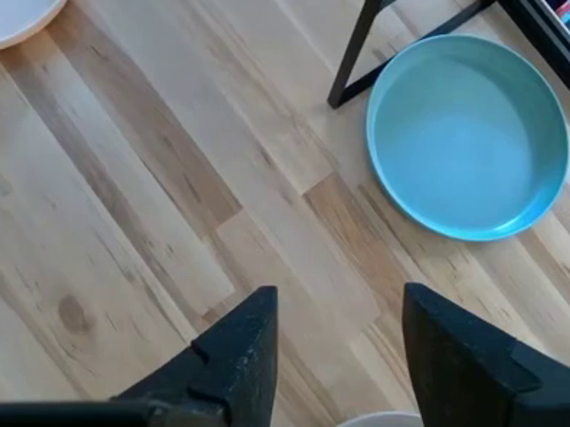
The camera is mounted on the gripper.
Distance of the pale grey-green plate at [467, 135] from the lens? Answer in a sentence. In this image, the depth of the pale grey-green plate at [467, 135] is roughly 41.8 cm.
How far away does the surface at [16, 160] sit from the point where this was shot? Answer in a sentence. The surface at [16, 160] lies at roughly 37.3 cm from the camera.
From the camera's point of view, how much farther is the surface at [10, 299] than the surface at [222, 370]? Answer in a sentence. Measured from the camera, the surface at [10, 299] sits behind the surface at [222, 370] by 28.7 cm.
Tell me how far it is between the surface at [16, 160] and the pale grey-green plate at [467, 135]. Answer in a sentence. Measured point to point, the surface at [16, 160] and the pale grey-green plate at [467, 135] are 37.8 cm apart.
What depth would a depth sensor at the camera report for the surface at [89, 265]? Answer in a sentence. The camera is separated from the surface at [89, 265] by 36.4 cm.
